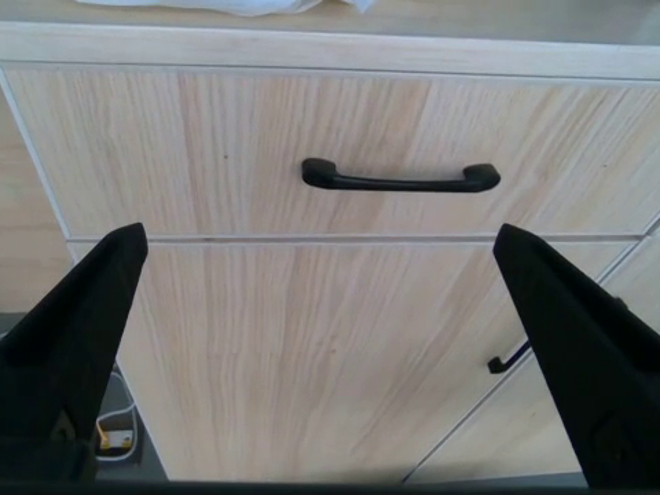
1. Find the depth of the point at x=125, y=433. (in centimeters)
Maybe 91.9cm.
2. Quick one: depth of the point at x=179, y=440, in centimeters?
Somewhere near 60.8cm.
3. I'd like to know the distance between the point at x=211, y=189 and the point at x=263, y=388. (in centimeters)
I'd say 29.7cm.
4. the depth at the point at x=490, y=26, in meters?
Roughly 0.244m from the viewpoint.
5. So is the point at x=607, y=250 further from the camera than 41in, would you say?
no
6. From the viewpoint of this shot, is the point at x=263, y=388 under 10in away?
no
